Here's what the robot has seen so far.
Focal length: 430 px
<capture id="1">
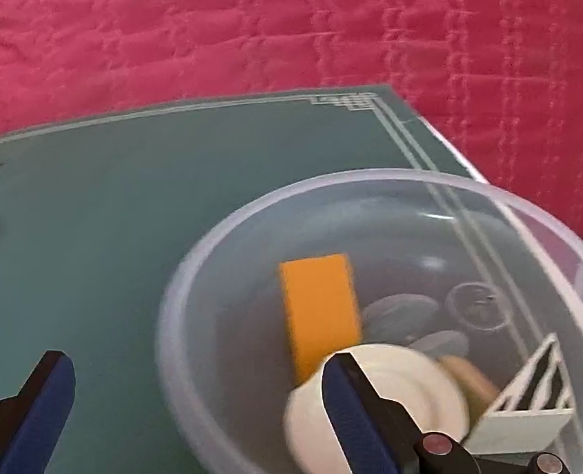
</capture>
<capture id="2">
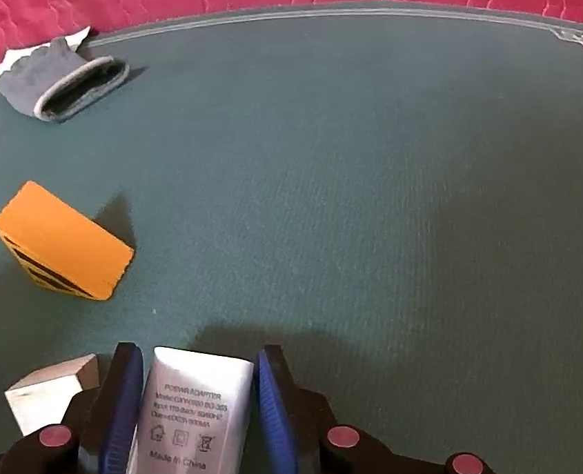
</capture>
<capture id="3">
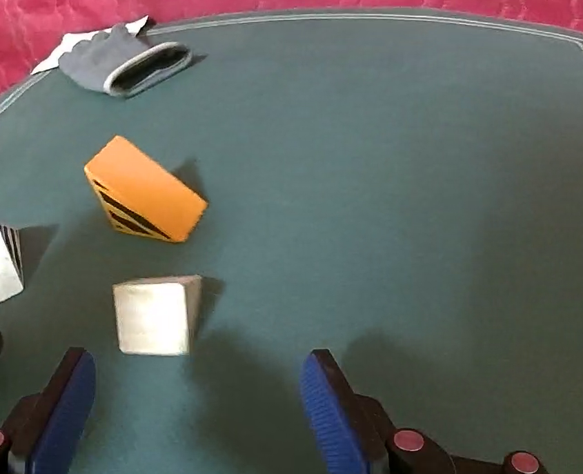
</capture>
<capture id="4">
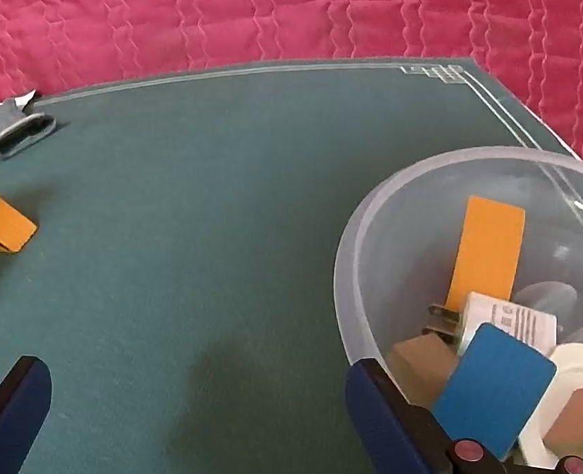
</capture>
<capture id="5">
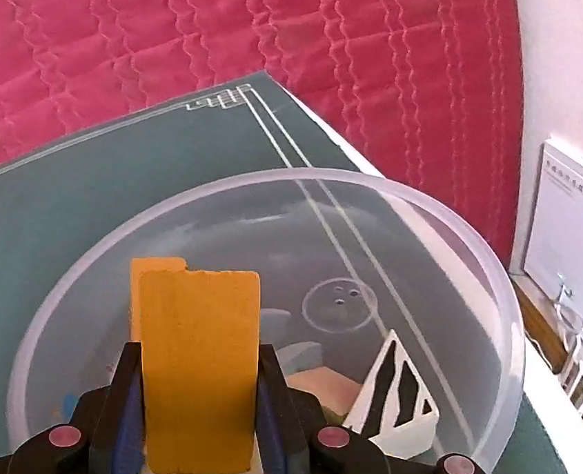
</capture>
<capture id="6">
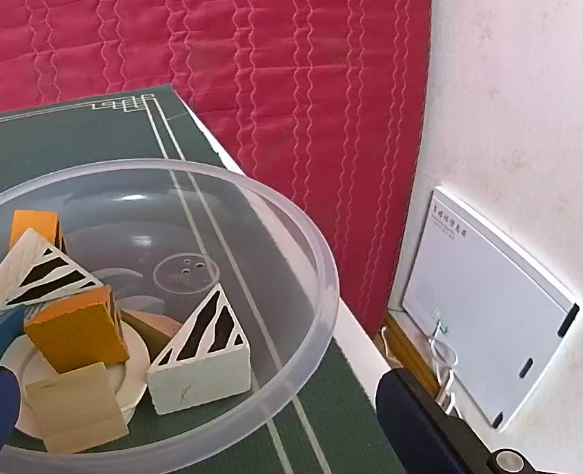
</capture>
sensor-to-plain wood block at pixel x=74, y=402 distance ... 12.2cm
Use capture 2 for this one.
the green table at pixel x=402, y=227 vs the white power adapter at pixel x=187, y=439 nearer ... the white power adapter
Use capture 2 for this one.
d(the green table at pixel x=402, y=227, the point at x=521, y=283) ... 5.7cm
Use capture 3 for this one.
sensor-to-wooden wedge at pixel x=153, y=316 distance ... 15.2cm
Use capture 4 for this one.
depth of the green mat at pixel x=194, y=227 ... 25.5cm
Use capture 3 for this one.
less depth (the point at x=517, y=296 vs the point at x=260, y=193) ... the point at x=517, y=296
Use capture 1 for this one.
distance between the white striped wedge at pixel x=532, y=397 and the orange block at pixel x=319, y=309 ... 9.9cm
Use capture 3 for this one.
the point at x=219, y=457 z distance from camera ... 12.6cm
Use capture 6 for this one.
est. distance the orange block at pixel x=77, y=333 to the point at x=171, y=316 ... 7.5cm
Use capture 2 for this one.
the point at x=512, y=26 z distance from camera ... 33.6cm
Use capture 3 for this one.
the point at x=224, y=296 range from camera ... 17.4cm
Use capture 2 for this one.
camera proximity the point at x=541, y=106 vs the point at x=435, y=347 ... the point at x=435, y=347
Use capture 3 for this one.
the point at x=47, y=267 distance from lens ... 19.5cm
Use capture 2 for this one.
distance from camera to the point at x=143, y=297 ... 16.3cm
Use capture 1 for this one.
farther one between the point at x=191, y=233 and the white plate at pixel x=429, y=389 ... the point at x=191, y=233
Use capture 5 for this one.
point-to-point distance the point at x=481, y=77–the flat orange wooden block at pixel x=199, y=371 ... 73.5cm
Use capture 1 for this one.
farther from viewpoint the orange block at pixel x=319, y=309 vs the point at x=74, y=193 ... the point at x=74, y=193
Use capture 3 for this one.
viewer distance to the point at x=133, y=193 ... 19.2cm
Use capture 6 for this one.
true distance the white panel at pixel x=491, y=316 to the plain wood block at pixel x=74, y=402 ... 78.0cm
